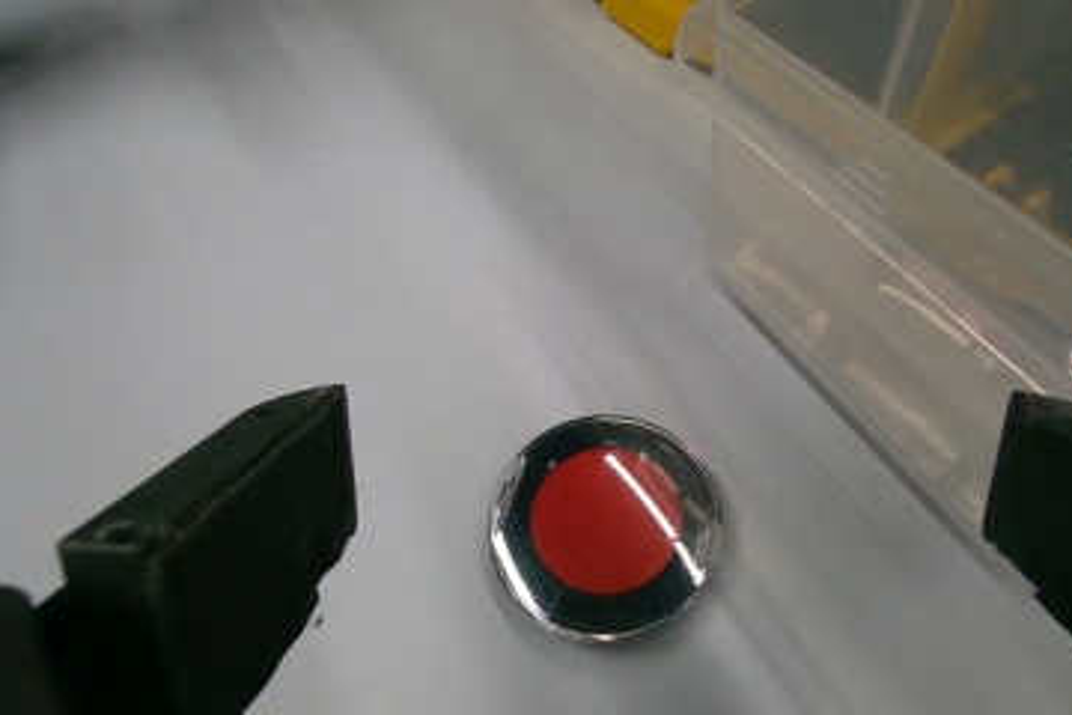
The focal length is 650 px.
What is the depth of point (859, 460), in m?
0.184
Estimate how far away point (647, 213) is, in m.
0.247
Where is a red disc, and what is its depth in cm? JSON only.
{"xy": [608, 528], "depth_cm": 17.3}
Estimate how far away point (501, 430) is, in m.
0.196
